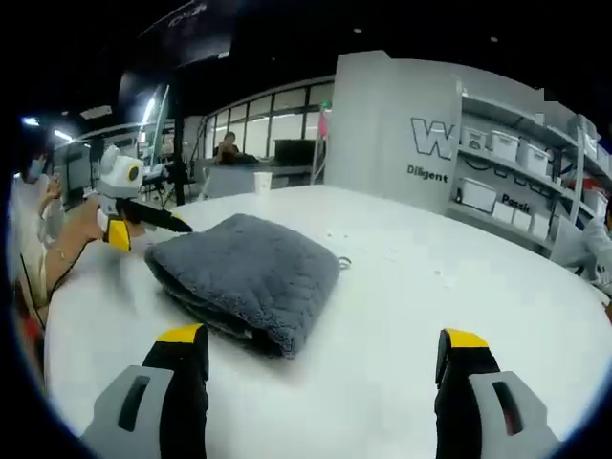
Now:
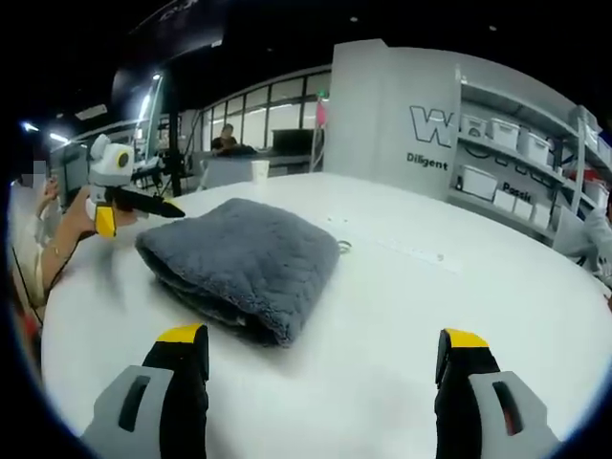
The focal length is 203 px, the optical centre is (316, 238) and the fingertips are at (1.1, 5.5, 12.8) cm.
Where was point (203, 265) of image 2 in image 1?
[214, 282]
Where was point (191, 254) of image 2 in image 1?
[202, 271]
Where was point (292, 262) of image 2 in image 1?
[296, 280]
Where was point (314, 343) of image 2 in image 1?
[316, 356]
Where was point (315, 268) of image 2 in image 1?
[317, 285]
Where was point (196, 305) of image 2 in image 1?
[205, 318]
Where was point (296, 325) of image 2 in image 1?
[300, 339]
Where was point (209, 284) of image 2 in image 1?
[221, 301]
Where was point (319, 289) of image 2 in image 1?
[321, 305]
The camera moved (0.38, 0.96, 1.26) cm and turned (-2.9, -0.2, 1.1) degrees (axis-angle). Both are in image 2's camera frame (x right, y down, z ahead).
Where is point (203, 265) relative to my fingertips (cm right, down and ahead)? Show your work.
Same point in image 1: (214, 282)
Lens distortion: noticeable, but triangulation still works here
Corrected for the turn = (214, 282) rotated by (2.9, 0.2, -1.1) degrees = (217, 273)
Shift in x = 217 - 203 = 14 px
Pixels from centre = 217 - 316 = -99 px
Depth = (focal length · move right - pixels from centre · move ahead) / shift = (203 · 0.38 - (-99) · 1.26) / 14 = (77.14 - (-124.74)) / 14 = 201.88 / 14 = 14.4 cm
Right of the camera ≈ -9.1 cm
Down from the camera ≈ 2.2 cm
From the fingertips = (right, down, depth) - fingertips = (-9.1, 2.2, 14.4) - (1.1, 5.5, 12.8) = (-10.2, -3.3, 1.6) cm
Between the fingers? no
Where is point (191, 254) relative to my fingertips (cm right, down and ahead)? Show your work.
Same point in image 1: (202, 271)
Lens distortion: too large to triangulate
Depth by eye ≈ 15.3 cm
Right of the camera ≈ -11.0 cm
Down from the camera ≈ 1.5 cm
From the fingertips = (right, down, depth) - fingertips = (-11.0, 1.5, 15.3) - (1.1, 5.5, 12.8) = (-12.1, -4.0, 2.5) cm
Between the fingers? no
